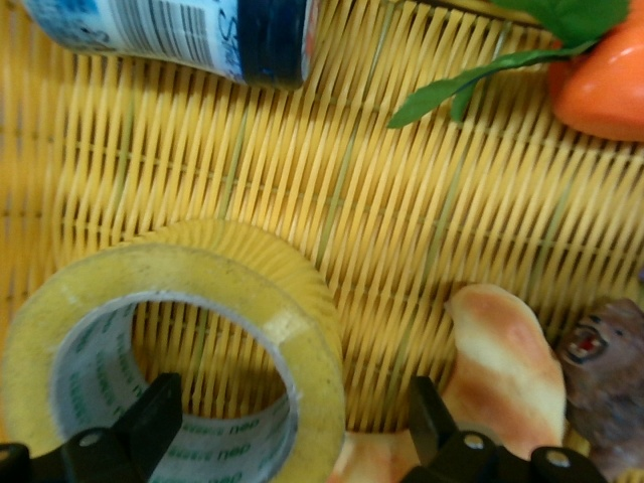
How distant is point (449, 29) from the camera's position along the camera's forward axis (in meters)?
0.143

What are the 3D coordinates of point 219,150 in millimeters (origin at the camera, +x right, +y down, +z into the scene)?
(-42, -37, 156)

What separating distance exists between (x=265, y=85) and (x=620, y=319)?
0.493 ft

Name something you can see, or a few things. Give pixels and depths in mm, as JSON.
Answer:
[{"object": "tape", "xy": [172, 341], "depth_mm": 175}]

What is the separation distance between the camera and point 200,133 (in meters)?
0.154

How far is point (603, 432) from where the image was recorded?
0.142 m

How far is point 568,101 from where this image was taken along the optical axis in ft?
0.405

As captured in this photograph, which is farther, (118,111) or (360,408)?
(360,408)

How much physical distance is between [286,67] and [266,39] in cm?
1.1

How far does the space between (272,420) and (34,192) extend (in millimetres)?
134

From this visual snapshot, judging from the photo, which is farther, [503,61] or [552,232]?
[552,232]

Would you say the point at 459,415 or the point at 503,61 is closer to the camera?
the point at 503,61

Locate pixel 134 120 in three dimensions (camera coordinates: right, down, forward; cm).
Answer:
(-7.6, -4.9, 15.5)

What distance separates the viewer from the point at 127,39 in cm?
11.3

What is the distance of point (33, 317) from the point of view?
0.389 feet

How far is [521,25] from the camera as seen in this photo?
0.456 ft

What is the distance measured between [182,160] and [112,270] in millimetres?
61

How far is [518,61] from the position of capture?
127 mm
